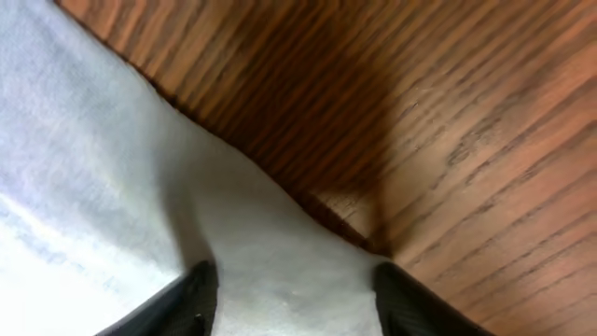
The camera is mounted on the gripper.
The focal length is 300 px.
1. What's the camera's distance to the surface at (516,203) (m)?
Close to 0.083 meters.
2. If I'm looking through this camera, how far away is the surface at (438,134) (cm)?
Roughly 7.5 centimeters from the viewpoint.
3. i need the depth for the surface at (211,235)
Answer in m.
The camera is 0.094 meters from the surface at (211,235).
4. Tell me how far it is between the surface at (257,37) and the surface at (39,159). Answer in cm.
Somewhere around 7.1 centimeters.
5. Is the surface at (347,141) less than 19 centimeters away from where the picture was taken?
Yes
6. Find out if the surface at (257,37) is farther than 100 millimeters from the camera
No
